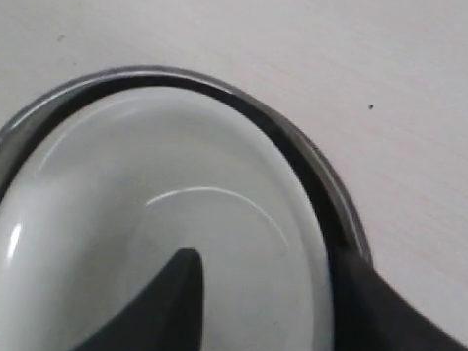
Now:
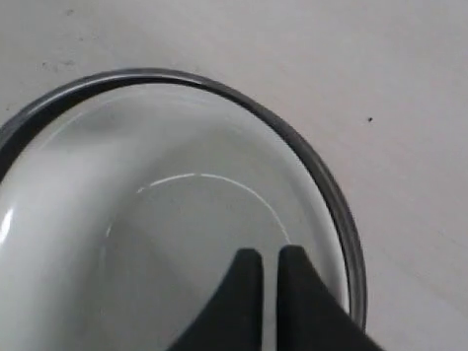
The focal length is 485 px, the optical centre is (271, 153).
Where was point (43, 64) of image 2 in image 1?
[40, 92]
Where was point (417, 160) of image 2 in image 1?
[424, 143]
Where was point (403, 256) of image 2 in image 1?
[421, 246]
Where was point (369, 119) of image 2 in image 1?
[370, 107]
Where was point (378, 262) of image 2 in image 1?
[396, 255]
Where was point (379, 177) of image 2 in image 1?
[387, 166]
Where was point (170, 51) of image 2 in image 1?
[162, 63]
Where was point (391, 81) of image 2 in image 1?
[388, 65]
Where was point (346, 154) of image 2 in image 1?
[349, 145]
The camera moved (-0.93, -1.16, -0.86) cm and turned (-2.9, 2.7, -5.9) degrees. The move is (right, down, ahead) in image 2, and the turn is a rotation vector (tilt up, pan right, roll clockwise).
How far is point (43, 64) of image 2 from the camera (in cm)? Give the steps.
Match in image 1: (40, 92)
Lens distortion: small
Without the rotation = (40, 92) rotated by (2.9, -2.7, 5.9) degrees = (18, 40)
Parallax in x = 18 - 43 = -25 px
Pixels from centre = 18 - 271 = -253 px
Depth = (focal length · move right - pixels from centre · move ahead) / parallax = (485 · (-0.93) - (-253) · (-0.86)) / (-25) = (-451.05 - 217.58) / (-25) = -668.63 / (-25) = 26.7 cm
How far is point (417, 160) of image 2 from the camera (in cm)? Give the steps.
Match in image 1: (424, 143)
Lens distortion: small
Without the rotation = (424, 143) rotated by (2.9, -2.7, 5.9) degrees = (401, 133)
Parallax in y = 133 - 160 = -27 px
Pixels from centre = 133 - 153 = -20 px
Depth = (focal length · move down - pixels from centre · move ahead) / parallax = (485 · (-1.16) - (-20) · (-0.86)) / (-27) = (-562.6 - 17.2) / (-27) = -579.8 / (-27) = 21.5 cm
